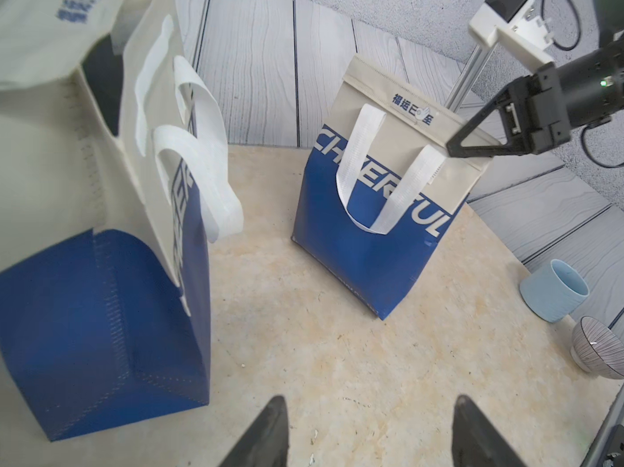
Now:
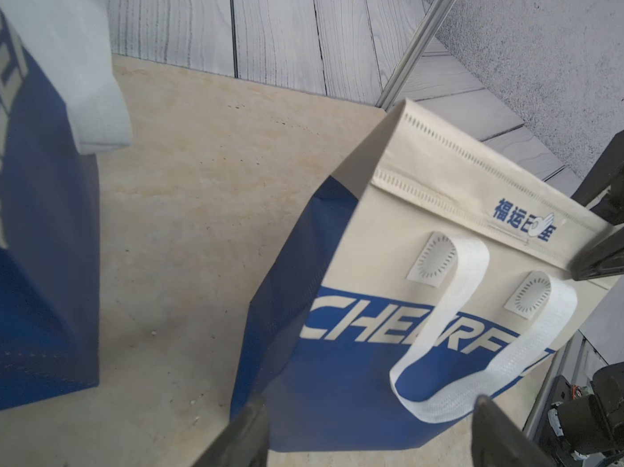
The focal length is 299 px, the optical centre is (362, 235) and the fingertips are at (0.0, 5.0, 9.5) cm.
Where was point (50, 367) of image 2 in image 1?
[183, 388]
